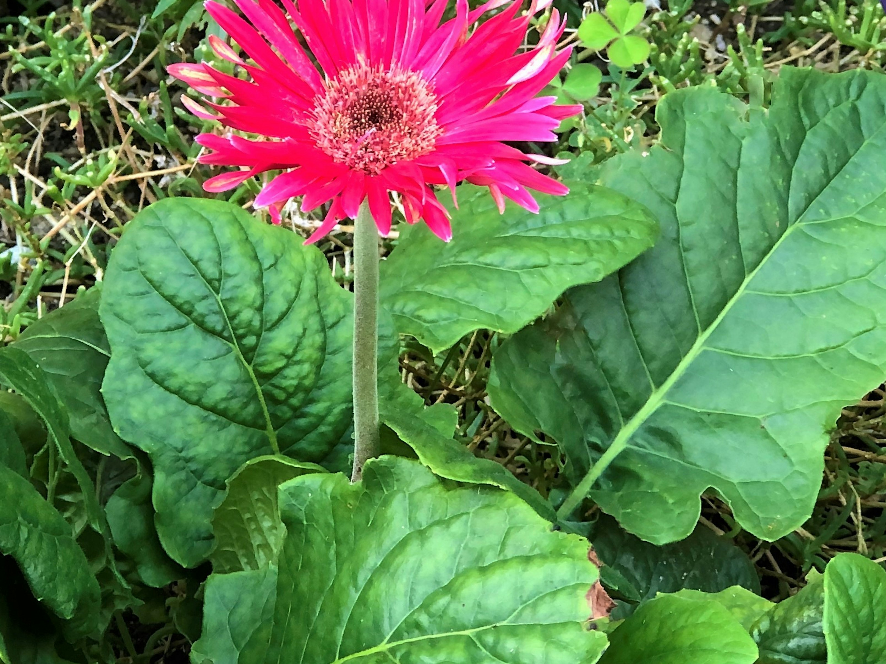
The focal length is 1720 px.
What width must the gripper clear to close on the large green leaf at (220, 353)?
6.2 cm
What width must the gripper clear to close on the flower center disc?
2.9 cm
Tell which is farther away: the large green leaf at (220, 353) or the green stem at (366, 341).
the large green leaf
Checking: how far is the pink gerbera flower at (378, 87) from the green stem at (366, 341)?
6.2 cm
